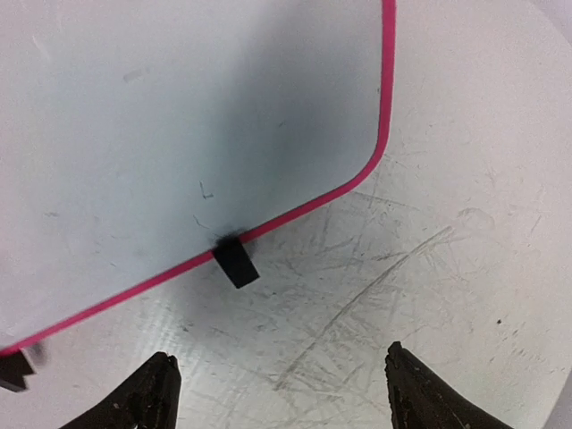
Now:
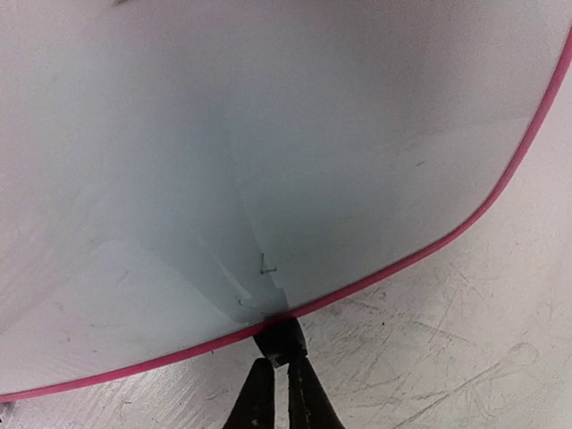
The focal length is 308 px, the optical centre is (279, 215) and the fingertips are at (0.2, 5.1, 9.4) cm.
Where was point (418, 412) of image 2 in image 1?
[383, 273]
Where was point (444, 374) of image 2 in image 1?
[395, 236]
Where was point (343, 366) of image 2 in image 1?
[301, 233]
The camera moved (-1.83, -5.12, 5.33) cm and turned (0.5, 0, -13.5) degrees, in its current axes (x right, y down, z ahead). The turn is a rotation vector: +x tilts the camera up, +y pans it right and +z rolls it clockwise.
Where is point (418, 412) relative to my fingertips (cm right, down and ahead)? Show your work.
Match in image 1: (383, 273)
Lens distortion: too large to triangulate
Depth by eye ≈ 12.6 cm
Right of the camera ≈ 7.2 cm
Down from the camera ≈ 10.2 cm
Offset = (right, down, depth) - fingertips = (7.2, 10.2, 12.6) - (0.2, 5.1, 9.4) = (7.0, 5.1, 3.2) cm
Between the fingers? no
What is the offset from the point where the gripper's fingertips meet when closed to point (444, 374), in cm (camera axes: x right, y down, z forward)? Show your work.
Match in image 1: (395, 236)
Lens distortion: too large to triangulate
Depth by eye ≈ 12.9 cm
Right of the camera ≈ 8.5 cm
Down from the camera ≈ 8.2 cm
Offset = (right, down, depth) - fingertips = (8.5, 8.2, 12.9) - (0.2, 5.1, 9.4) = (8.3, 3.1, 3.5) cm
Between the fingers? no
